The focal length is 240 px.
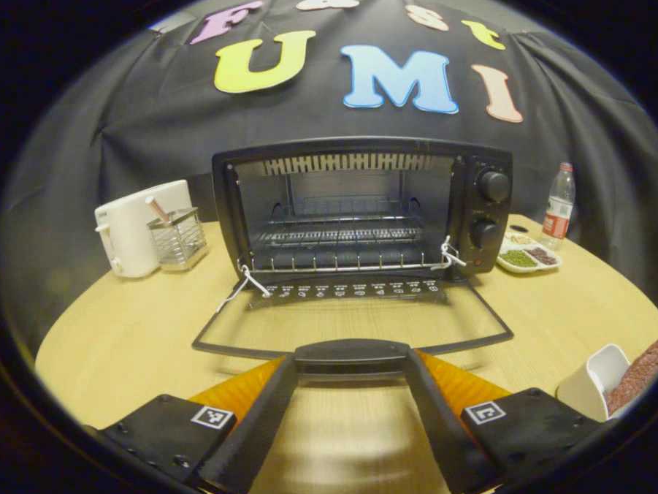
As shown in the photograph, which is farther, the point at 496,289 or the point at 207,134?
the point at 207,134

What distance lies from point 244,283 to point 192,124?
2.133ft

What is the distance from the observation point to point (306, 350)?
148 millimetres

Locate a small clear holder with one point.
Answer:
(177, 238)

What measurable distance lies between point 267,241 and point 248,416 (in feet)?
1.013

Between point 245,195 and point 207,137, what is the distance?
1.663 feet

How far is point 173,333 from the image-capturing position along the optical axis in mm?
231

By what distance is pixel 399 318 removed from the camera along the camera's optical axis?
243 millimetres

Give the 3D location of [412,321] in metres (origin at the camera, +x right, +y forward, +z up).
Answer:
(0.091, 0.234, -0.094)

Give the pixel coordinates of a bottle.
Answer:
(558, 205)

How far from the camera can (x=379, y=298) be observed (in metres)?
0.282

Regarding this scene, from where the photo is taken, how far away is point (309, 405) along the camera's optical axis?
0.477ft

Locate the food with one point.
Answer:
(639,364)

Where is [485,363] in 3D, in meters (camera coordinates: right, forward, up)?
(0.149, 0.161, -0.127)

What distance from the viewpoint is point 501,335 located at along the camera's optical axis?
17.7 cm

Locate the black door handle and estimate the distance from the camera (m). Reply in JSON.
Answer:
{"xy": [349, 351], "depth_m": 0.145}

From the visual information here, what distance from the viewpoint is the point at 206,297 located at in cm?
30.9

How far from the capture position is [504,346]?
172mm

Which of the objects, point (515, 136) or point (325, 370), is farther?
point (515, 136)

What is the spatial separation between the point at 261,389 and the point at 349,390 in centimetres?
9.6

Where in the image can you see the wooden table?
(125,331)

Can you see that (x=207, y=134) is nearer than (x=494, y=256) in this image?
No

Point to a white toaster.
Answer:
(133, 229)
